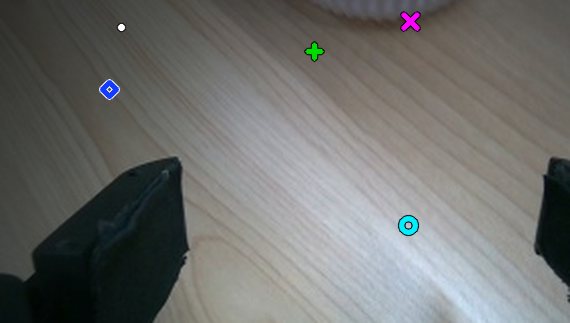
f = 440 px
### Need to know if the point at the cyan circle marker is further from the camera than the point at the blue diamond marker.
no

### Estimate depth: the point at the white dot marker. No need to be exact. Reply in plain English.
That's 22 cm.

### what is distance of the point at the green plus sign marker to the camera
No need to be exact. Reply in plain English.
20 cm.

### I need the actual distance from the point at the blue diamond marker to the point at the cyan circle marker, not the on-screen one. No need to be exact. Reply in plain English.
Around 14 cm.

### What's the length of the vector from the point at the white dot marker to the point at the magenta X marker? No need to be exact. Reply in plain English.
Around 14 cm, point to point.

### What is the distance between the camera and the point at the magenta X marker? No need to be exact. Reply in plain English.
It's about 20 cm away.

